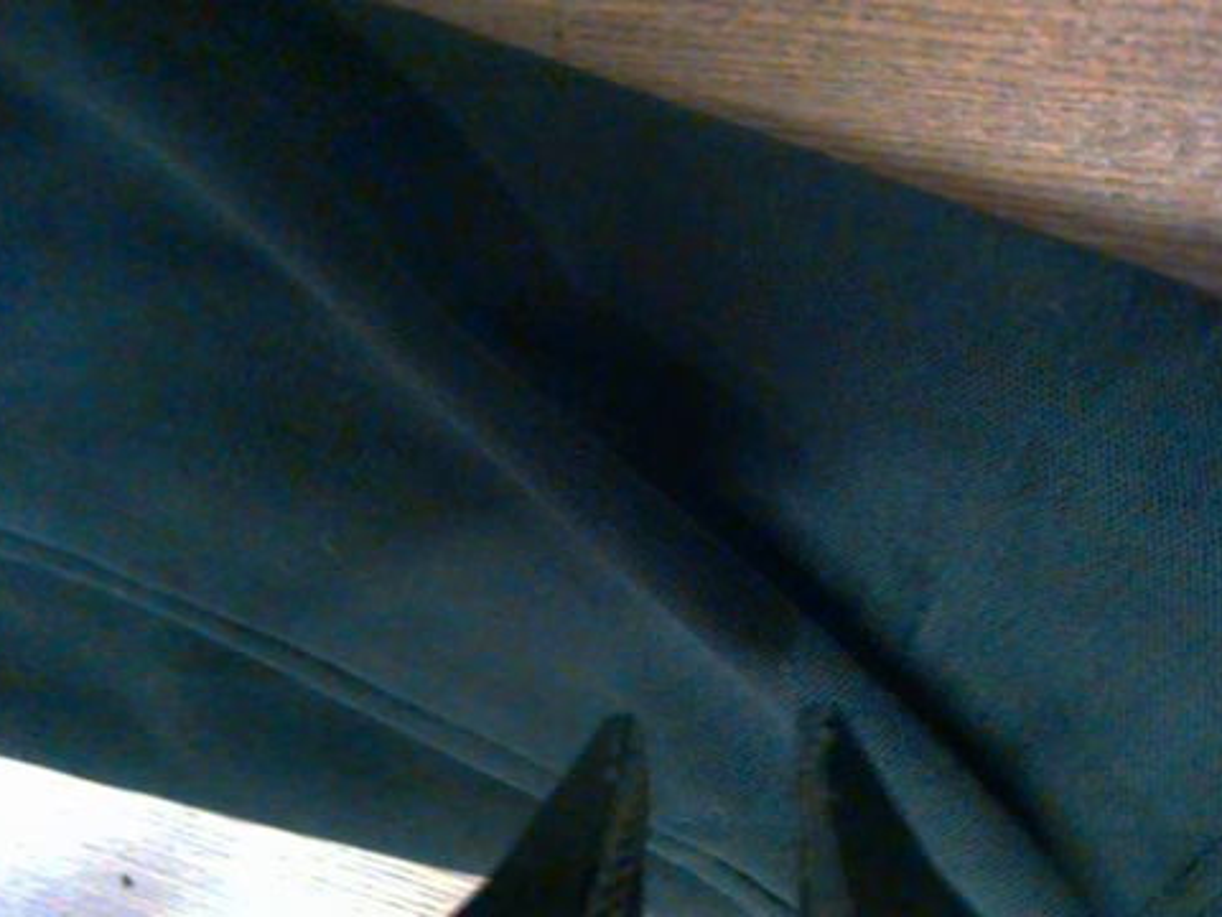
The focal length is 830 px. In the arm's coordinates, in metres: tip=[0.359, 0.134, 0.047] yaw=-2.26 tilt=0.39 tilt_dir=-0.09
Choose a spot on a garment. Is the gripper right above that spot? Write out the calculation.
Garment: pixel (474, 416)
Going straight down, the gripper lands at: (745, 647)
Offset right in the image ≈ -0.045 m
Offset up in the image ≈ 0.036 m
Image right, in the arm's axes = (cos(yaw), sin(yaw)) = (cos(-2.26), sin(-2.26)) = (-0.636, -0.772)
Image up, in the arm's axes = (-sin(yaw), cos(yaw)) = (0.772, -0.636)
Move = offset right × image right + offset up × image up = -0.045 × (-0.636, -0.772) + 0.036 × (0.772, -0.636) = (0.056, 0.012) m
Goal = tip + move = (0.359, 0.134) + (0.056, 0.012) = (0.415, 0.146) m
Length of the move = √(0.056² + 0.012²) = 0.057 m
Lined up (within 0.02 m)? 0.057 ≥ 0.02, so no
